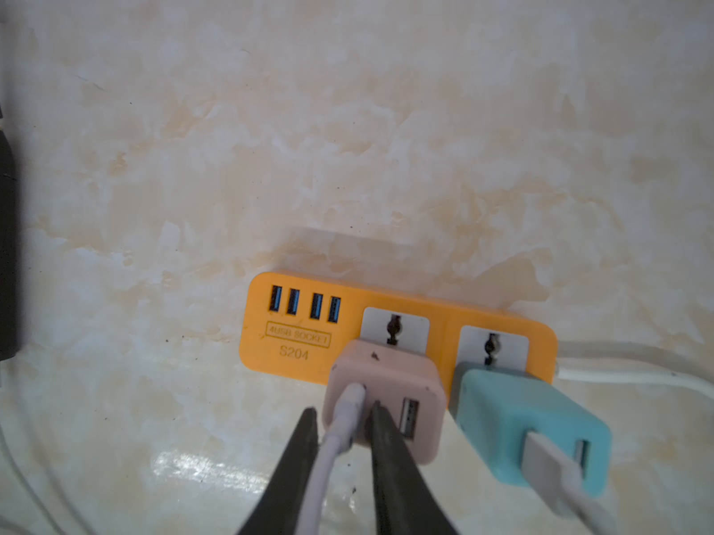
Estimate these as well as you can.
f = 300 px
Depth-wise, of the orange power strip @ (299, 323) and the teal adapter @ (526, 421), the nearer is the teal adapter.
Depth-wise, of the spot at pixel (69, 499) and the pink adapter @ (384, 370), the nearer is the pink adapter @ (384, 370).
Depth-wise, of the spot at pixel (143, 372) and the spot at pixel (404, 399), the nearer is the spot at pixel (404, 399).
